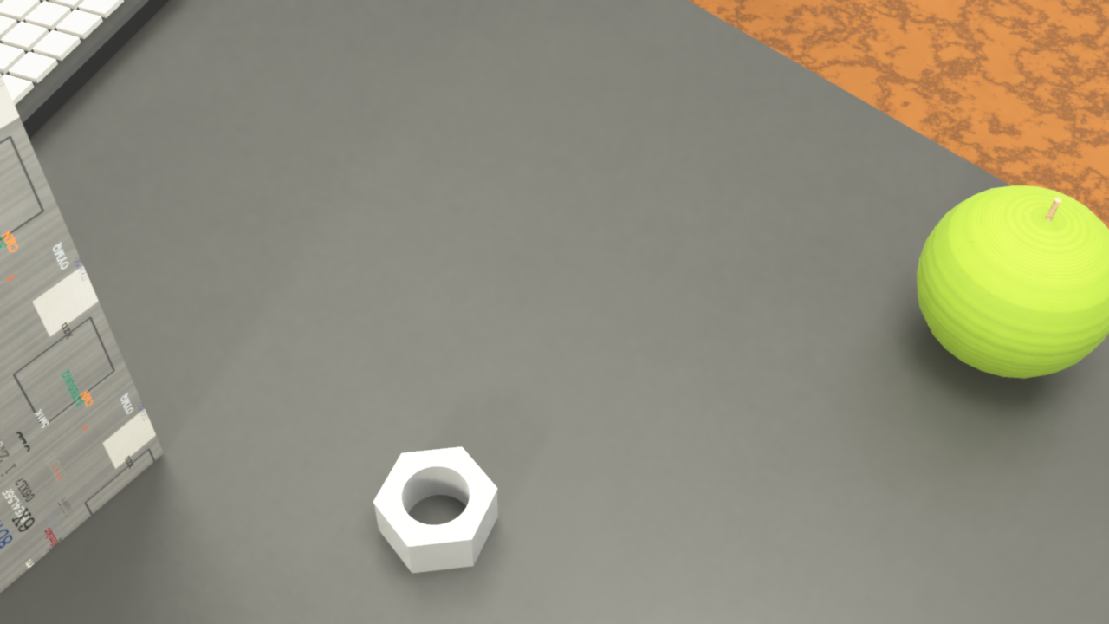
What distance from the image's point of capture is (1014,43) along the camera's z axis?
2086 mm

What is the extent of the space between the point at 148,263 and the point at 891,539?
1.093 ft

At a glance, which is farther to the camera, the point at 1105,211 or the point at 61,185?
the point at 1105,211

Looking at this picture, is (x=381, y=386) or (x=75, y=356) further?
(x=381, y=386)

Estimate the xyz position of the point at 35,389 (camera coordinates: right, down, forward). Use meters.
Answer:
(-0.168, 0.025, 0.378)

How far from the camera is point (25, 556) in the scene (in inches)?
16.32

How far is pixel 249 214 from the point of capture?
1.760 ft

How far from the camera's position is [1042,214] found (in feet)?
1.461

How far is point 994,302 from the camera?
1.444 ft

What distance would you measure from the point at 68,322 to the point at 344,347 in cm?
13.2

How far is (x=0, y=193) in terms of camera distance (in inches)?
12.96

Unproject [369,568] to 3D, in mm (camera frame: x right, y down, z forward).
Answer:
(-67, 93, 423)

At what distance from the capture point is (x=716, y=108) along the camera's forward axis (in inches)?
23.28

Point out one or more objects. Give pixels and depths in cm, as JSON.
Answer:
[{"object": "nut", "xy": [431, 481], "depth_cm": 43.5}]

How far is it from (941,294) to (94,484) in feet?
1.079

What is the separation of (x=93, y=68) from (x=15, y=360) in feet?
0.901

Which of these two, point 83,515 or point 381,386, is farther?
point 381,386

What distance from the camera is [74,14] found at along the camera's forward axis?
60.2 centimetres
